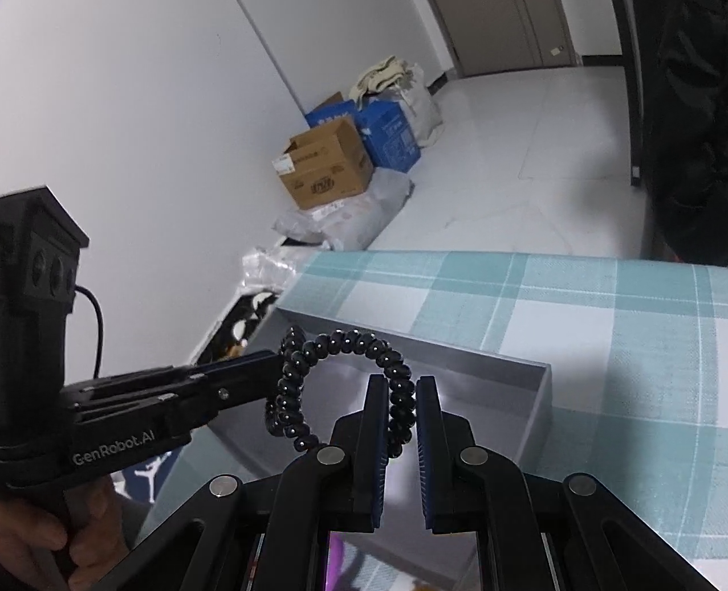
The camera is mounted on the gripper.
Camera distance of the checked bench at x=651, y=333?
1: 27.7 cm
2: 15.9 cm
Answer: 2
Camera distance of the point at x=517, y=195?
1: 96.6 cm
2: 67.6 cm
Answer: 1
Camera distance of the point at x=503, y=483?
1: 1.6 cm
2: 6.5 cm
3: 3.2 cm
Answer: 2
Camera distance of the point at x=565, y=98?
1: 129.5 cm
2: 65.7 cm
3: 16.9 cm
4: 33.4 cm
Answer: 1
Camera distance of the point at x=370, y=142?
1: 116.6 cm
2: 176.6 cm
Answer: 1
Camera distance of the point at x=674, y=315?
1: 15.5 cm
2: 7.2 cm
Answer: 1
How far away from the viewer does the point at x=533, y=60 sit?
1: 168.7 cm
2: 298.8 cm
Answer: 1
